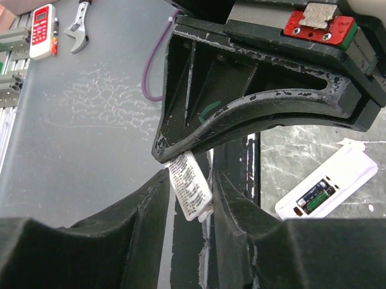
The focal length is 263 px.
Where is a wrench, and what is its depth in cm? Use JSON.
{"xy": [79, 17], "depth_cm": 56.1}
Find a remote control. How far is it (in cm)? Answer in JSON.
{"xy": [334, 178], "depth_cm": 32.0}
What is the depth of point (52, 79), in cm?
54.9
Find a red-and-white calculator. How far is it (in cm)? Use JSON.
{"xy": [42, 23], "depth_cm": 58.8}
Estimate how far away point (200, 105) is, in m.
0.140
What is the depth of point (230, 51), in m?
0.112
